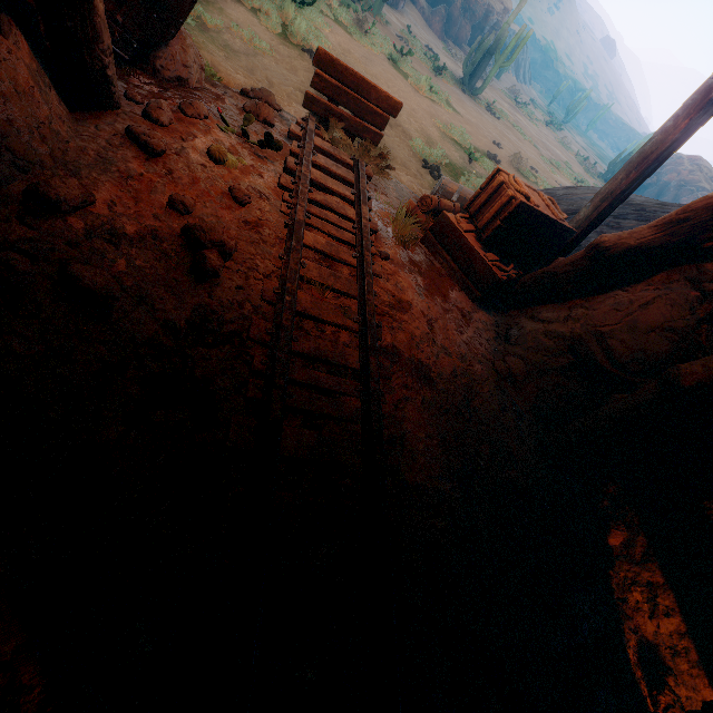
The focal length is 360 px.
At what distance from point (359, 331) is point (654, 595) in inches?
126

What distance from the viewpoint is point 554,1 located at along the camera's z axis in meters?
63.8

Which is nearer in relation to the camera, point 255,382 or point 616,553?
point 255,382

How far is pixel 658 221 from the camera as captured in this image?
3193 millimetres

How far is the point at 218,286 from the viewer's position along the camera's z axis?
8.18 feet

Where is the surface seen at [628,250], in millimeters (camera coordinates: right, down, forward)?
(2574, -1005, 3369)

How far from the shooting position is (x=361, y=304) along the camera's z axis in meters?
3.19

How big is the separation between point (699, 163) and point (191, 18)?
4138cm

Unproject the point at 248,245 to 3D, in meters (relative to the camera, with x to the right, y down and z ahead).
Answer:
(-0.87, -0.89, 2.88)

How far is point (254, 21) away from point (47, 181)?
26.5 feet

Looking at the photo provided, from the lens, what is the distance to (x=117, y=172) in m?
2.47

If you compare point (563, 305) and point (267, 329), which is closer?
point (267, 329)

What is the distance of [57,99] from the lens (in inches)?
95.8

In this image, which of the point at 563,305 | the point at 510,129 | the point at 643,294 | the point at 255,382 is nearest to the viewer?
the point at 255,382

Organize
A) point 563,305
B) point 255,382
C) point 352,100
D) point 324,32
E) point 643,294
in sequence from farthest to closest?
point 324,32 > point 352,100 > point 563,305 > point 643,294 > point 255,382

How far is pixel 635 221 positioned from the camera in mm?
5992

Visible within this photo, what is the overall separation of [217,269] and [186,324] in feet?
1.55

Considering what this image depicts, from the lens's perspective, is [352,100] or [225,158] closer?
[225,158]

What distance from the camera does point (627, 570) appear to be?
3.05 m

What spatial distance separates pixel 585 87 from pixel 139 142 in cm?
8578

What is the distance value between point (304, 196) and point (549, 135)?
98.9 feet

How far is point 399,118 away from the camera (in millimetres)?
8820

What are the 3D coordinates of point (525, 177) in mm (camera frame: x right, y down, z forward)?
(5992, -6348, 12656)
